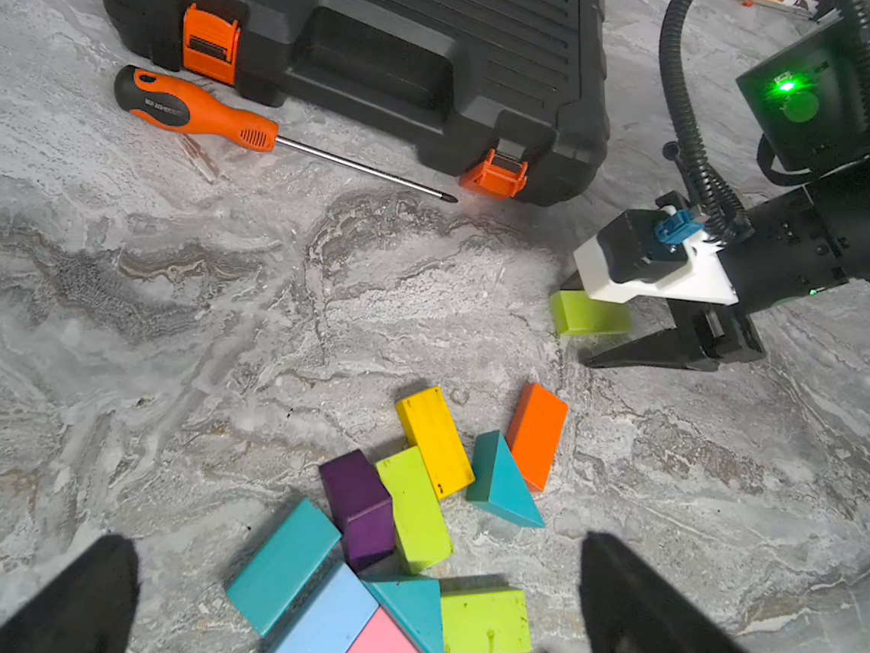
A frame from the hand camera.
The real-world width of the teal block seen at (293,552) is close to 30 mm.
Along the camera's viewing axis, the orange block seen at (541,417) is 348 mm out.
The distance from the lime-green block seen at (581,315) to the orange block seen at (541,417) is 86 mm.
